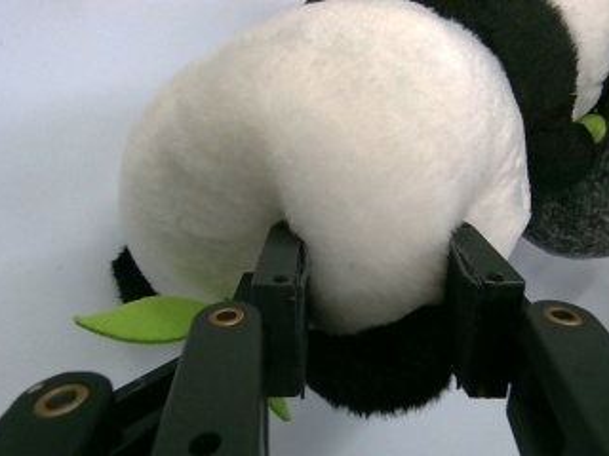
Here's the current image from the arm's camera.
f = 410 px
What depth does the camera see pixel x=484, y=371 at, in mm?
approximately 74 mm

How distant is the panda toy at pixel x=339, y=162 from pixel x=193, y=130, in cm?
approximately 3 cm

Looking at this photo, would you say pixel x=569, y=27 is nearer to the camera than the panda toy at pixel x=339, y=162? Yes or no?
no

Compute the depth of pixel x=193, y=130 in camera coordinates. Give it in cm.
approximately 9 cm

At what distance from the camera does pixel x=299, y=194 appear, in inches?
approximately 3 in

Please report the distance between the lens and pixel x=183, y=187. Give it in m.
approximately 0.10 m

